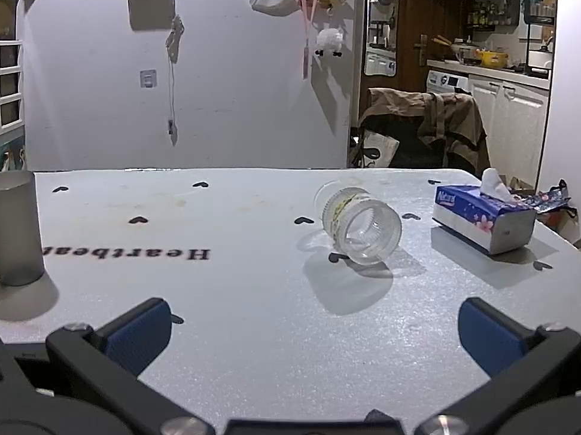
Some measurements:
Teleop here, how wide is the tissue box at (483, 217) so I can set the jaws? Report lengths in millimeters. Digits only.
63
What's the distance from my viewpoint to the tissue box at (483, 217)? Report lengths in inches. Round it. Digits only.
21
